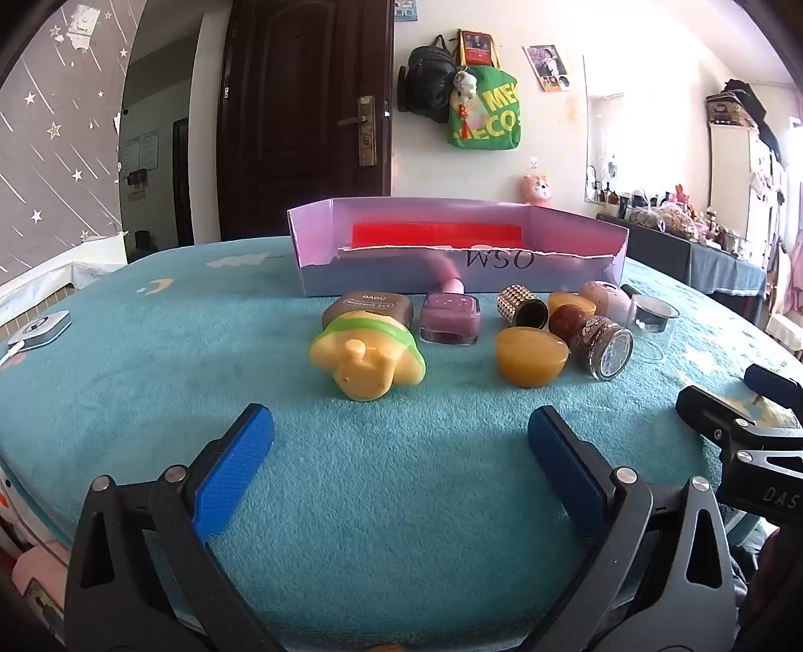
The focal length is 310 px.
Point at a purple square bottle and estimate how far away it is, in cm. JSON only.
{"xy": [450, 318], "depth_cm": 17.5}
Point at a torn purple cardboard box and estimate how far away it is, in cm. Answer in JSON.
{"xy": [467, 278], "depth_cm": 24.5}
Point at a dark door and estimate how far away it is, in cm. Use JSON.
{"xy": [301, 115], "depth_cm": 93.4}
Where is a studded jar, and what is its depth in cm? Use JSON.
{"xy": [605, 348], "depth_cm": 12.9}
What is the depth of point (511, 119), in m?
1.01
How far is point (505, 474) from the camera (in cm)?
9.3
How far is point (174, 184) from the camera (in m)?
2.92
